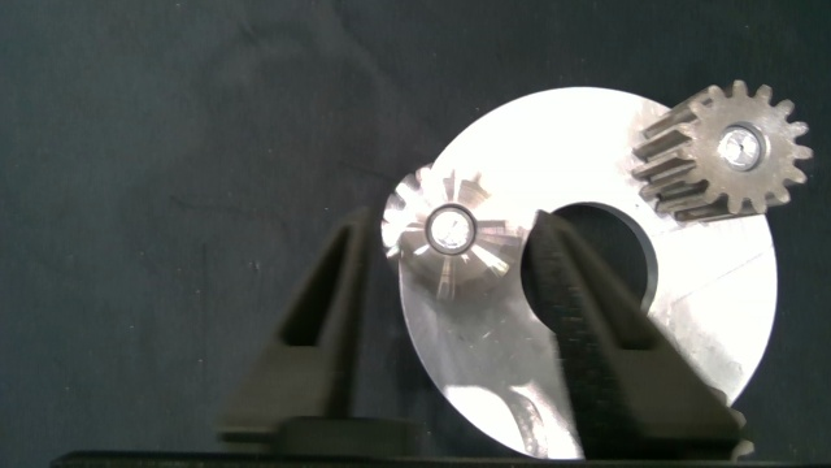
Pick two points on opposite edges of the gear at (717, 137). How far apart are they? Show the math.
Actual size: about 4.1 cm
Opposite edges: (708, 89), (732, 216)
Size in the image = sqrt((732 - 708)^2 + (216 - 89)^2) = 129 px
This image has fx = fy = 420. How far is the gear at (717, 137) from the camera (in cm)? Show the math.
Depth = focal length * actual size / size in the image = 420 * 4.1 / 129 = 13.3 cm
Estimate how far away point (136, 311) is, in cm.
15.9
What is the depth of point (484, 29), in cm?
16.9
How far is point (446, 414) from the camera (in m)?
0.157
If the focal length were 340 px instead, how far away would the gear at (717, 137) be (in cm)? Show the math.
Depth = focal length * actual size / size in the image = 340 * 4.1 / 129 = 10.8 cm
